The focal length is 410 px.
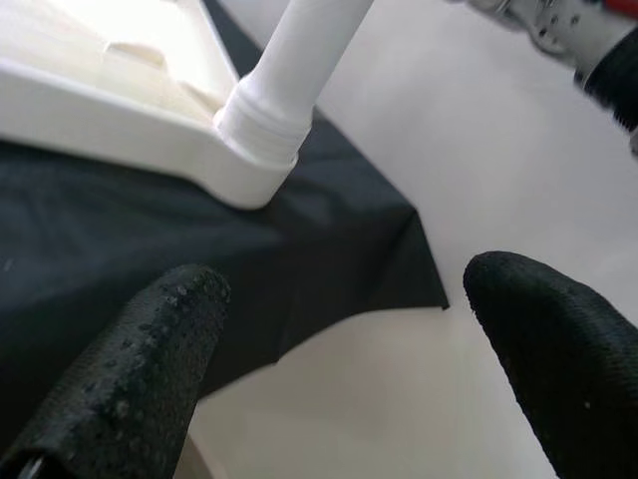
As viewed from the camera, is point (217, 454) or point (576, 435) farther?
point (217, 454)

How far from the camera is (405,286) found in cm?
45.2

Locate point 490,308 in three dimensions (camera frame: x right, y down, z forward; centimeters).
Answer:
(3.8, 1.6, 9.1)

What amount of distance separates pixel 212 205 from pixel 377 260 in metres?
0.209

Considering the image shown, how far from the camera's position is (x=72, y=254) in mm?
206

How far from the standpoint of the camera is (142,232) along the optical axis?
0.236m

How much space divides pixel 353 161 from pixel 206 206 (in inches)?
8.72

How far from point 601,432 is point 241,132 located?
9.44 inches

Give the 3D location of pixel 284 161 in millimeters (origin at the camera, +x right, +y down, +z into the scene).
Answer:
(-26, -52, 277)

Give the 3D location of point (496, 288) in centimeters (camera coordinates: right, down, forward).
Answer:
(3.8, 1.1, 8.9)

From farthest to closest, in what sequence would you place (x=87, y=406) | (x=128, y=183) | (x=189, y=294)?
(x=128, y=183) → (x=189, y=294) → (x=87, y=406)

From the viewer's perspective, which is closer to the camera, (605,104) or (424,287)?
(605,104)

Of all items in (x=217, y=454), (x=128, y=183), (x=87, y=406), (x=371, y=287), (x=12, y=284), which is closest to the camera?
(x=87, y=406)

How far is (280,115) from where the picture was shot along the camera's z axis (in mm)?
259

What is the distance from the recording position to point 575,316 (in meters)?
0.069

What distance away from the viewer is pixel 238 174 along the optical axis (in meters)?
0.269

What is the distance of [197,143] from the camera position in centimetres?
25.4

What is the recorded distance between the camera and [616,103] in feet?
0.732

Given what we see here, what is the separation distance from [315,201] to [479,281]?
10.66 inches

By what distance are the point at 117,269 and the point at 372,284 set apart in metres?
0.279

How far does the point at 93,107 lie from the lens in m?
0.212

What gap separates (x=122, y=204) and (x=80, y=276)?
50 mm

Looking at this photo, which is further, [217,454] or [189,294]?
[217,454]
